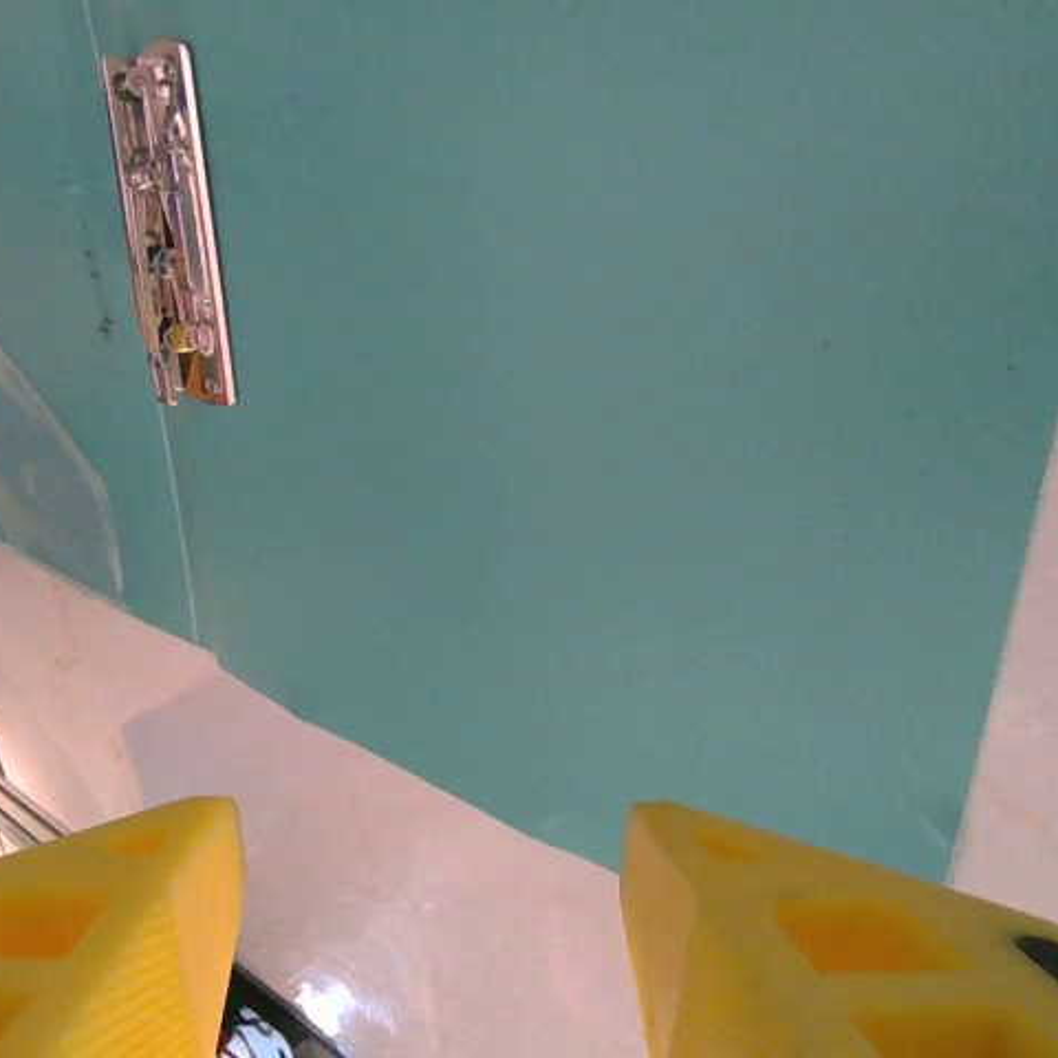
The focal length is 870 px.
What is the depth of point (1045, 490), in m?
0.13
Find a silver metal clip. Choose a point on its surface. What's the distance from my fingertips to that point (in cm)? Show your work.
Where the fingertips would meet: at (433, 838), depth ≈ 9.4 cm
Silver metal clip: at (168, 214), depth ≈ 25.2 cm
Ahead = object depth − fingertip depth = 25.2 − 9.4 = 15.8 cm
Right of the fingertips ≈ -7.5 cm
Down from the fingertips ≈ -12.6 cm
Straight-line distance = √(ahead² + right² + down²) = √(15.8² + (-7.5)² + (-12.6)²) = 21.6 cm
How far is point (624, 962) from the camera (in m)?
0.23
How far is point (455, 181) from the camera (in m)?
0.18
